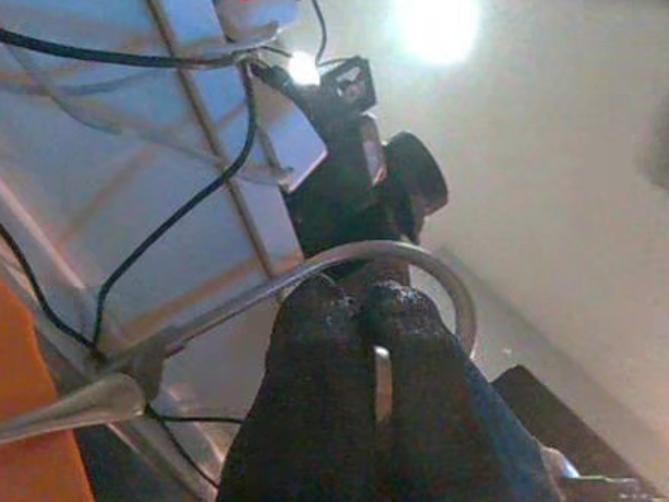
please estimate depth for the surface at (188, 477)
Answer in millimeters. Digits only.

600

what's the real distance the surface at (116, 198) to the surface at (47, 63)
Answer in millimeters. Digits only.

127

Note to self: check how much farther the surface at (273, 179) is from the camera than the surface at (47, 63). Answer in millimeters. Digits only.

113

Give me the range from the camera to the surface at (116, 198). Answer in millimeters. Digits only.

489

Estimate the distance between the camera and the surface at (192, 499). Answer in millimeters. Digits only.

587

